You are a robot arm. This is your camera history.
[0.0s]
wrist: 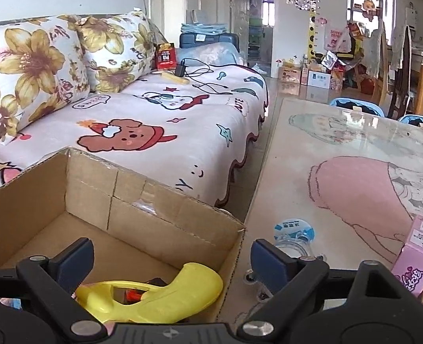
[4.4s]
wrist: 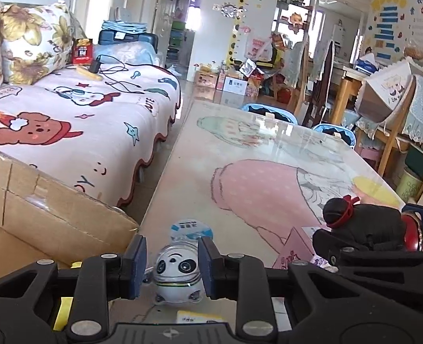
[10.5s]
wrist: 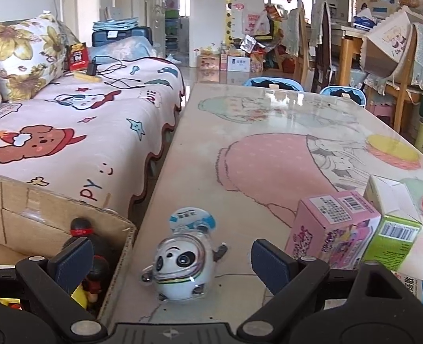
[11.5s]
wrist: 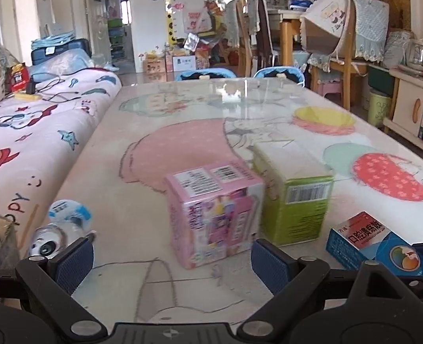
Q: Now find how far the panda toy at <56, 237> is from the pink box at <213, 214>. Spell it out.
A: Eleven centimetres
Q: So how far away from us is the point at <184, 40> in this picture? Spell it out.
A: Three hundred sixty-one centimetres
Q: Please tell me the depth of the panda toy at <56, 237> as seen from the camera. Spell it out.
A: Nineteen centimetres
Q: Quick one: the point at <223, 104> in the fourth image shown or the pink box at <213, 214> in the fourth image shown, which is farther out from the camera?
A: The point at <223, 104> in the fourth image shown
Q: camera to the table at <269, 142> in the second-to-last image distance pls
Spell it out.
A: Fifty centimetres
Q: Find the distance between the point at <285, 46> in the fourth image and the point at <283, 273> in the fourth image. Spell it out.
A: One hundred ninety-nine centimetres
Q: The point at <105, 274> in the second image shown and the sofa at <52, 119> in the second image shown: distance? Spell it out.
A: Seventy-seven centimetres
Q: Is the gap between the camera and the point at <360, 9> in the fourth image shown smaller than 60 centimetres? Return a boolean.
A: False
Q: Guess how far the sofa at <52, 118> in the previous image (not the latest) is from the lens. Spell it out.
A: Eighty-two centimetres
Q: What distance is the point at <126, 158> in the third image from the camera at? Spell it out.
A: Sixty-four centimetres
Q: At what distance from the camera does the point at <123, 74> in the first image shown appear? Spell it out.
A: One hundred thirteen centimetres
